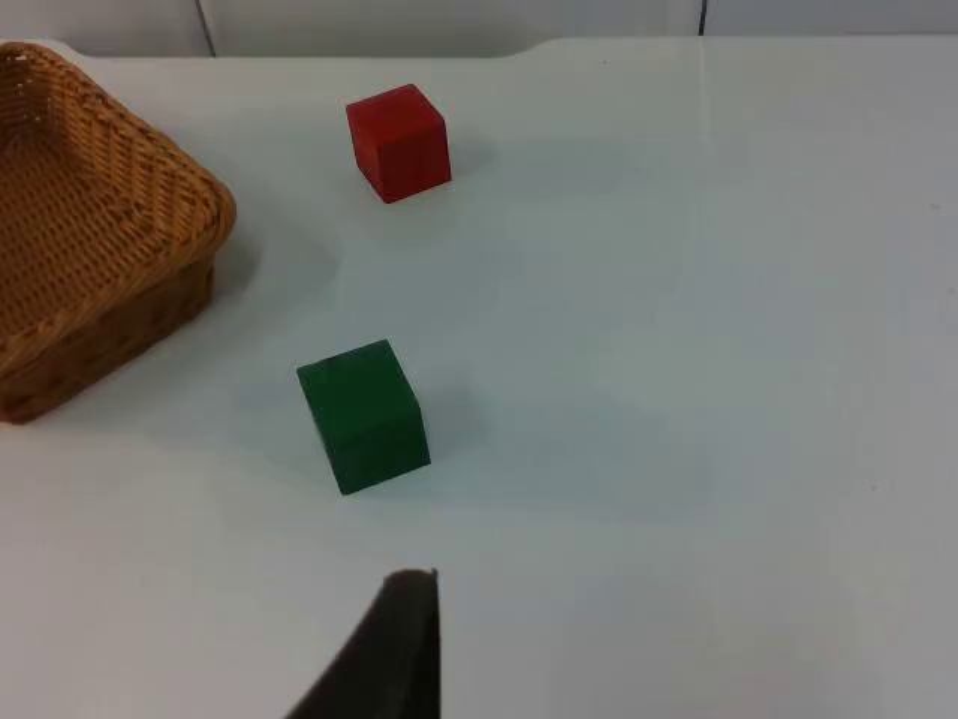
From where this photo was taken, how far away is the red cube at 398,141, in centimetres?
57.2 centimetres
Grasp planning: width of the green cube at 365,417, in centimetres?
4.8 centimetres
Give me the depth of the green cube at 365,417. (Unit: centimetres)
43.1 centimetres
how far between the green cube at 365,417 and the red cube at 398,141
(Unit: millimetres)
219 millimetres
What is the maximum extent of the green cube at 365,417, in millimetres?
68 millimetres
